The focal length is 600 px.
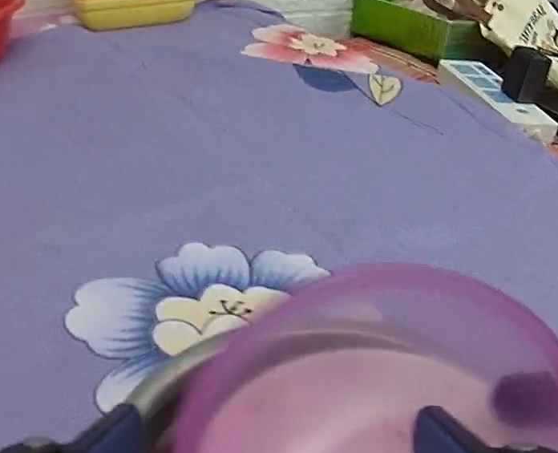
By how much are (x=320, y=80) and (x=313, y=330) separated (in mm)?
391

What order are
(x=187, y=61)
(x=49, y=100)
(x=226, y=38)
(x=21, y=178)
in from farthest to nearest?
(x=226, y=38), (x=187, y=61), (x=49, y=100), (x=21, y=178)

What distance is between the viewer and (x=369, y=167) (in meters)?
0.396

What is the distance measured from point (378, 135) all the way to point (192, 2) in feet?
1.155

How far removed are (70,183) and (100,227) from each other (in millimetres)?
56

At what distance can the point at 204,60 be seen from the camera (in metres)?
0.545

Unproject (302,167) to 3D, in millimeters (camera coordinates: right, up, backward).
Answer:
(15, 39, -389)

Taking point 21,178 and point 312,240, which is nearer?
point 312,240

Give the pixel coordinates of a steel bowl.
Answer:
[151,391]

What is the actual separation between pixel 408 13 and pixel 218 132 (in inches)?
21.98

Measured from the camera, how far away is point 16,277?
0.919 ft

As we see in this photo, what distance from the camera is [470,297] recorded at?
143mm

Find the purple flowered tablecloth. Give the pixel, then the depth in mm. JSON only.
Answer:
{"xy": [10, 188], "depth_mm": 348}

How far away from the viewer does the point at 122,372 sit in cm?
23.6

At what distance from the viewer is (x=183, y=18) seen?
0.679 metres

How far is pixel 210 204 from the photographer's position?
0.345m

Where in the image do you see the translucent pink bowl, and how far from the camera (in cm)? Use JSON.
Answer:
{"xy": [331, 356], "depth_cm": 14.7}

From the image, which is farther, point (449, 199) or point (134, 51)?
point (134, 51)

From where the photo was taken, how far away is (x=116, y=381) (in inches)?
9.17

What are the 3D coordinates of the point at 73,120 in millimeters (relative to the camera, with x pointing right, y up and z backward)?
(-155, 82, -431)
